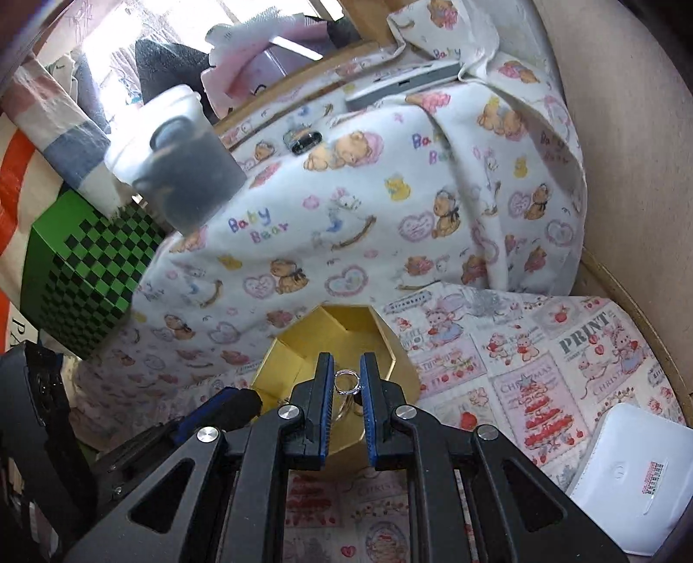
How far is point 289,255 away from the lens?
19.1cm

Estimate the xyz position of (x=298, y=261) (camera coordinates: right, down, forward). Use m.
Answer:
(-0.037, -0.023, 0.198)

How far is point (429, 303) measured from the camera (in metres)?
0.220

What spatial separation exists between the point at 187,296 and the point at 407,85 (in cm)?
24.7

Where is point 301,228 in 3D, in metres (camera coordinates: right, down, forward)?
(-0.030, -0.042, 0.173)

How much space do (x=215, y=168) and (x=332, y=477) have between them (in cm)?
23.8

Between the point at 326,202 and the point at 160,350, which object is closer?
the point at 326,202

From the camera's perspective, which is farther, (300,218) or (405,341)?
(405,341)

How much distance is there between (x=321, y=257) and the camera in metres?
0.198

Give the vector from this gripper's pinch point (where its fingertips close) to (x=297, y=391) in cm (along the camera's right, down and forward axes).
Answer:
(-1.9, 0.0, -3.7)

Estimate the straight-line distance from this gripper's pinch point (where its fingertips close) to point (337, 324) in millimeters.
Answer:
101

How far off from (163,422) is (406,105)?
1.462 ft

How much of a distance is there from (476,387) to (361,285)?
0.124m

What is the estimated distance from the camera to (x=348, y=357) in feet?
0.699

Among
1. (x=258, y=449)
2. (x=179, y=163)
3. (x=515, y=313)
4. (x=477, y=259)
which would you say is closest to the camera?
(x=258, y=449)

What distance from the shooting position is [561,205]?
179 mm

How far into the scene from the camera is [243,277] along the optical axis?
20.3 cm

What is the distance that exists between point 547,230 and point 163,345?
16.77 inches

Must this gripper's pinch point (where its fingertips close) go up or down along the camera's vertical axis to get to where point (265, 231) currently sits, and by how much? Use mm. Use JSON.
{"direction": "up", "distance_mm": 78}

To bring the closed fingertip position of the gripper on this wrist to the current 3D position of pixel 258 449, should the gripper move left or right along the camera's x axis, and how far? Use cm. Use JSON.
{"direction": "left", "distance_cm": 2.4}

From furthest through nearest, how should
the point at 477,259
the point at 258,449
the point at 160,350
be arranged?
the point at 160,350
the point at 477,259
the point at 258,449

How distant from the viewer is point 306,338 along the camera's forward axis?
22.8 centimetres

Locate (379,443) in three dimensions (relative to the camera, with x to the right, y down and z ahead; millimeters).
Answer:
(9, 44, 68)

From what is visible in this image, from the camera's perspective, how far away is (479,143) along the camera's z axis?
0.139m

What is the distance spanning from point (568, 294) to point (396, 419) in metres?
0.270

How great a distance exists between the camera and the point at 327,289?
0.738ft

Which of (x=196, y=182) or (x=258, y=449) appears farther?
(x=196, y=182)
